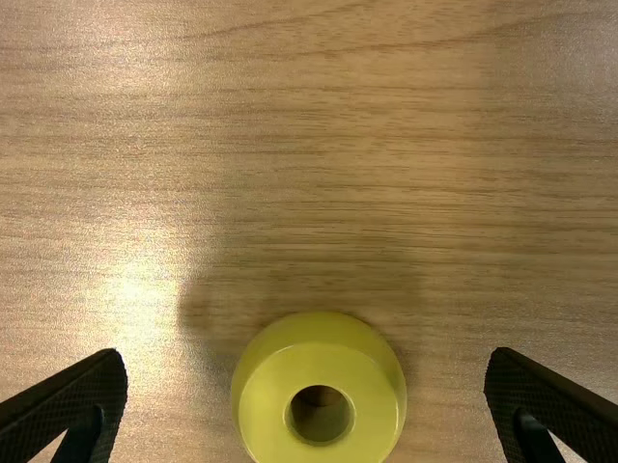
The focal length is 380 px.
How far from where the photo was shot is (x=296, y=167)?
0.108m

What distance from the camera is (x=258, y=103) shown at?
10.6 cm

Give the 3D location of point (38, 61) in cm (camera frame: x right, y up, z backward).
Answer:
(-7.6, 4.9, -10.6)

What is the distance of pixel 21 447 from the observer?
0.063m

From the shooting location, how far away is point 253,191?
0.358 feet

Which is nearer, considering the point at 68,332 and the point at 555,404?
the point at 555,404

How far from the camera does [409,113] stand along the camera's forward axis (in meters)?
0.105

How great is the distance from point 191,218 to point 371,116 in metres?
0.060

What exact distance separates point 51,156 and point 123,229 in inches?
1.16

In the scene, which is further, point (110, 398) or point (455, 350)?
point (455, 350)

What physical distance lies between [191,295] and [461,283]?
81 mm

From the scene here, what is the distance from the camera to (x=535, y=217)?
4.25 inches

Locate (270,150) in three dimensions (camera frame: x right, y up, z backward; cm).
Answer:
(-0.9, 2.4, -10.7)

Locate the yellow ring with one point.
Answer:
(320, 370)

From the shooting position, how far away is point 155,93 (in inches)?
4.17

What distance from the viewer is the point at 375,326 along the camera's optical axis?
0.373 ft

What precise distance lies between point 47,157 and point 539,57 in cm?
14.3

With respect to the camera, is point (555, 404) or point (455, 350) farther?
point (455, 350)
